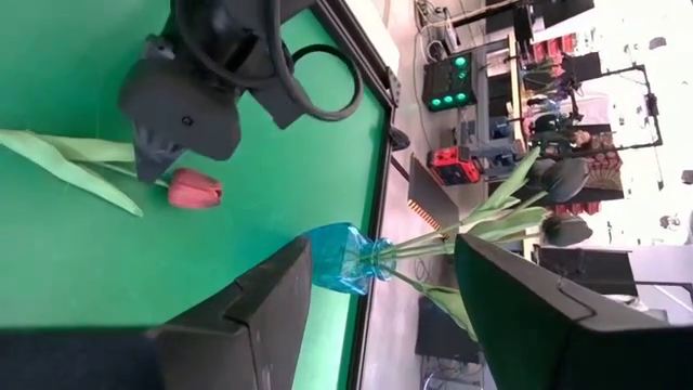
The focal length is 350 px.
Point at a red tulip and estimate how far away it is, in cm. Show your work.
Location: (196, 189)
Opposite edges: (169, 188), (221, 188)
Span in pixels = 221 − 169 = 52 px
Actual span ≈ 4.3 cm
Depth = focal length × actual span / span in pixels = 350 × 4.3 / 52 = 28.9 cm
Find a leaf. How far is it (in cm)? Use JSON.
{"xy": [23, 142], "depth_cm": 23.1}
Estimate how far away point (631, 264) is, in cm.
338.5
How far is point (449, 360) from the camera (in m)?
2.79
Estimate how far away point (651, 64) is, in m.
3.66
